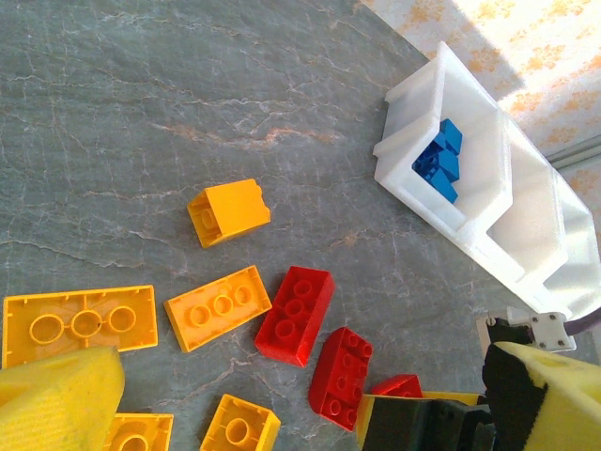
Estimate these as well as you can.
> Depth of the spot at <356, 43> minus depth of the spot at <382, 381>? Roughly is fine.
6in.
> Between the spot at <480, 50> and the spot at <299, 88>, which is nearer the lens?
The spot at <299, 88>.
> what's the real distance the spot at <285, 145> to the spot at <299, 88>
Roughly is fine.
3in.
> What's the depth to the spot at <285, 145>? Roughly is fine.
13in.
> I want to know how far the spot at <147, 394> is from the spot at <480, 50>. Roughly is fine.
25in.
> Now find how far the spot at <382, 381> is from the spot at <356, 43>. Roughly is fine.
15in.
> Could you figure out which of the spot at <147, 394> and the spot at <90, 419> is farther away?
The spot at <147, 394>.
